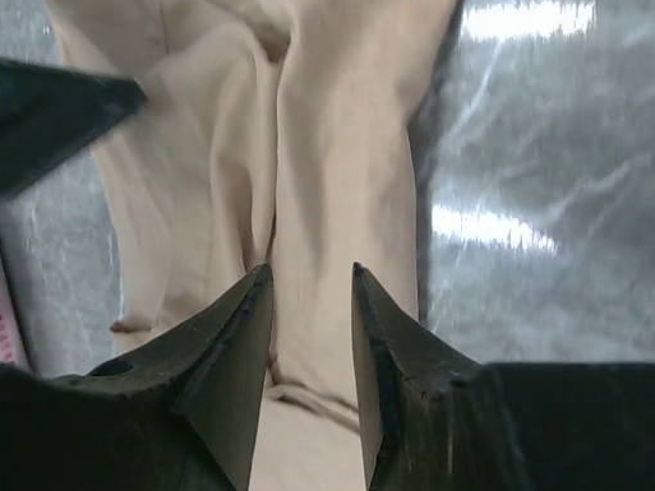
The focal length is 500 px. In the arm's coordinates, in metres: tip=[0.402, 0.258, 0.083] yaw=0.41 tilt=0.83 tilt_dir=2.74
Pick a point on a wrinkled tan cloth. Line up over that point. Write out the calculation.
Wrinkled tan cloth: pixel (276, 33)
Spot straight below the gripper: (412, 223)
Gap right in the picture: about -0.057 m
Gap up in the picture: about 0.072 m
Picture right, in the arm's axes = (cos(yaw), sin(yaw)) = (cos(0.41), sin(0.41)) = (0.917, 0.399)
Picture up, in the arm's axes = (-sin(yaw), cos(yaw)) = (-0.399, 0.917)
Move = gap right * picture right + gap up * picture up = -0.057 * (0.917, 0.399) + 0.072 * (-0.399, 0.917) = (-0.081, 0.043) m
Goal = tip + move = (0.402, 0.258) + (-0.081, 0.043) = (0.321, 0.301) m
Distance to move = sqrt((-0.081)^2 + 0.043^2) = 0.092 m
Lined up already (within 0.02 m)? 0.092 >= 0.02, so no
